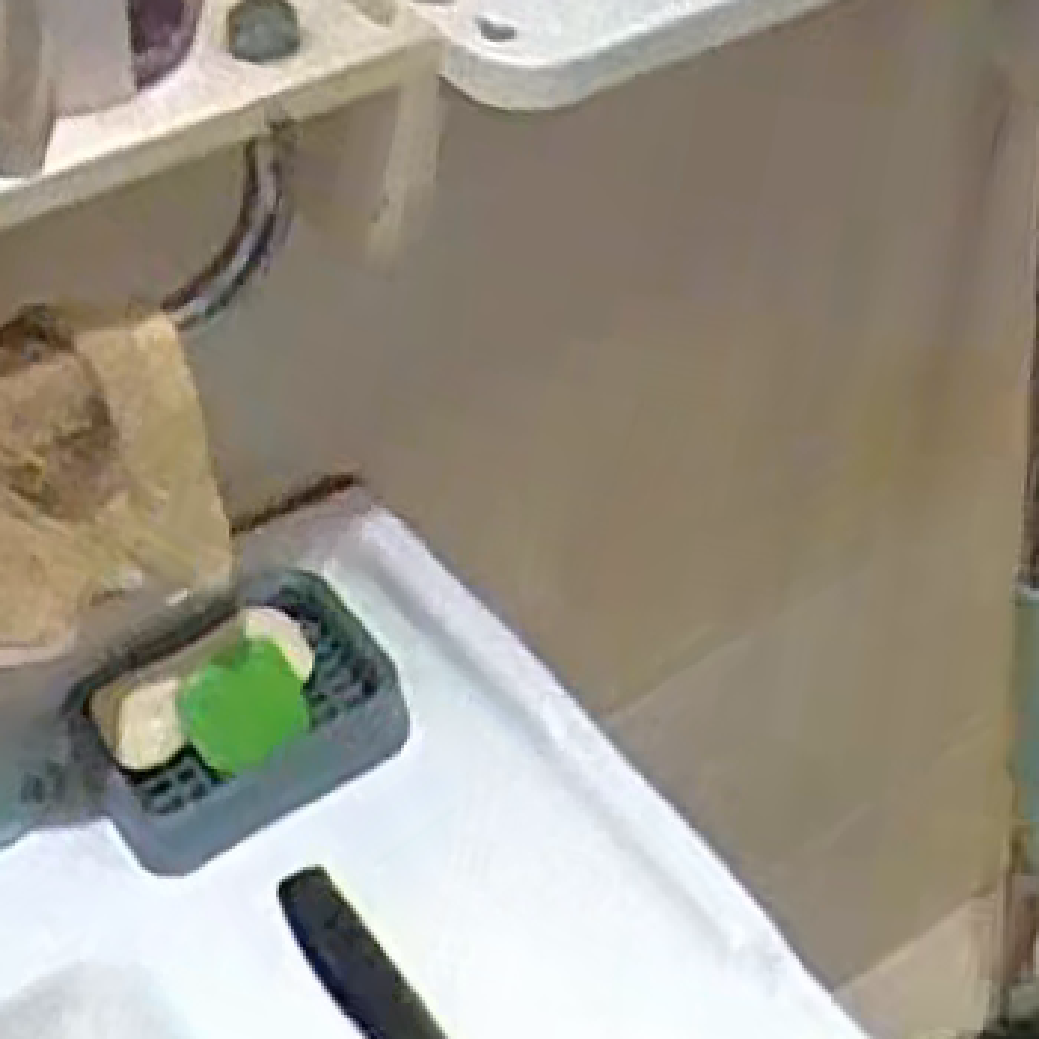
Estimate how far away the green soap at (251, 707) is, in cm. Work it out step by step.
Opposite edges: (187, 746), (294, 670)
True size ≈ 4.9 cm
Size in pixels = sqrt((294 - 187)^2 + (746 - 670)^2) = 131 px
Focal length ≈ 1870 px
Depth = focal length * true size / size in pixels = 1870 * 4.9 / 131 = 69.9 cm
